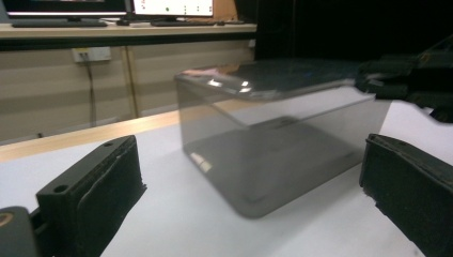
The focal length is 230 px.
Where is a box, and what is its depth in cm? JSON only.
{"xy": [279, 119], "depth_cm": 18.4}
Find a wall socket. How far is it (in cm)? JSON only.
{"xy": [98, 54], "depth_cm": 119.3}
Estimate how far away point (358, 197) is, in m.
0.251
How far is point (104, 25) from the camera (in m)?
1.379
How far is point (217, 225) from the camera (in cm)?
21.4
